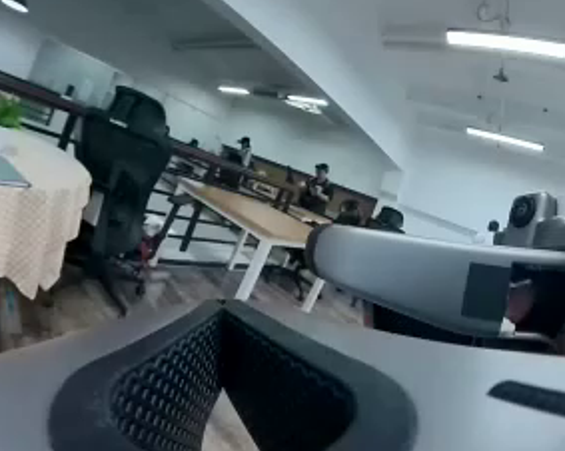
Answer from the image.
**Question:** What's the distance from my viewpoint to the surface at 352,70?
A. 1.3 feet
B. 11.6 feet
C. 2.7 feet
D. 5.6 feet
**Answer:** B

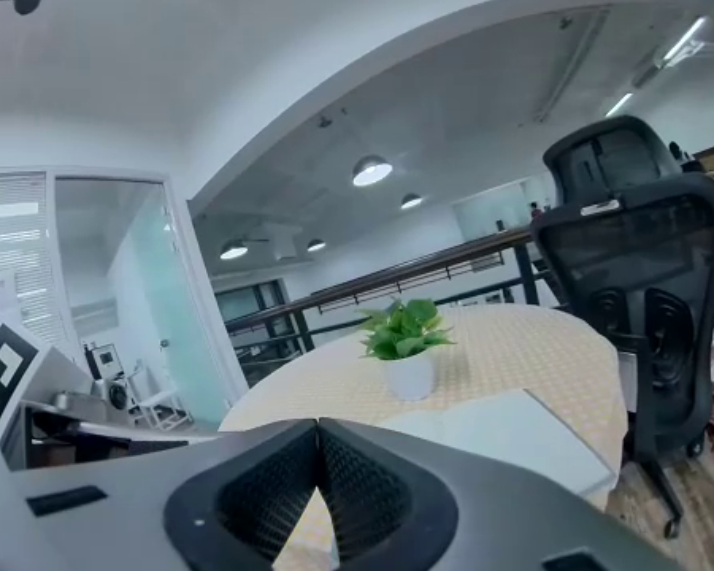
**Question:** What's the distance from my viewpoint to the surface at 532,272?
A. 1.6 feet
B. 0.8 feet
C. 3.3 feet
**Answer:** C

